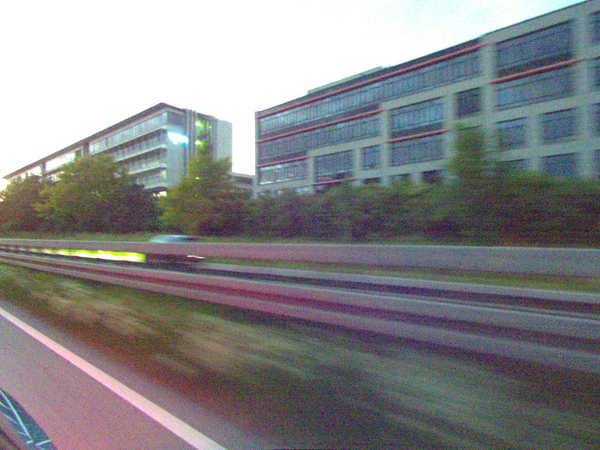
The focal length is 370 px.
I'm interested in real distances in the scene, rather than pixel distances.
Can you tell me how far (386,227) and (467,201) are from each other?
331 inches

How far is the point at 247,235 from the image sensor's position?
36.9 m

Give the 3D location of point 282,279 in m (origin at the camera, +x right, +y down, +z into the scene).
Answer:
(-0.55, 1.73, 12.13)

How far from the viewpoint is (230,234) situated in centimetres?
3996

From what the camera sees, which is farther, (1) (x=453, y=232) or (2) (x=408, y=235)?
(2) (x=408, y=235)

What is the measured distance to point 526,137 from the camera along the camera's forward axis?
99.5 ft

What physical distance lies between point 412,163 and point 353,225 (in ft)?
55.3

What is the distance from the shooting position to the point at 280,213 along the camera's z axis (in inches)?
1431

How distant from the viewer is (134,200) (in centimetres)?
5252

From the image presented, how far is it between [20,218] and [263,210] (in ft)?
227

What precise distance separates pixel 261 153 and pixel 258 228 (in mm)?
18682

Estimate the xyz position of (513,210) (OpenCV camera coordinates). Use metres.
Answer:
(12.87, -0.87, 22.25)

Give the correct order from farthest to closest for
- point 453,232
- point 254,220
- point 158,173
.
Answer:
point 158,173 → point 254,220 → point 453,232

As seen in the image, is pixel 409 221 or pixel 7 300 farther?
pixel 409 221

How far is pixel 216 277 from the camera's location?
1249 cm

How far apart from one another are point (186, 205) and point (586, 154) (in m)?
33.6

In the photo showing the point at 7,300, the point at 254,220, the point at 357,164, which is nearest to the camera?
the point at 7,300

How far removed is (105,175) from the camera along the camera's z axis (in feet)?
186

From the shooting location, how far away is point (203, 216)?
1449 inches

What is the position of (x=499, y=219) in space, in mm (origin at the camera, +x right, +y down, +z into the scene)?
(12504, -322, 23082)

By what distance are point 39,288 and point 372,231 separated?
24127 millimetres

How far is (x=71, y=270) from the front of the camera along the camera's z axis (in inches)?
317

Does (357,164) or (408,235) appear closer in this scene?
(408,235)
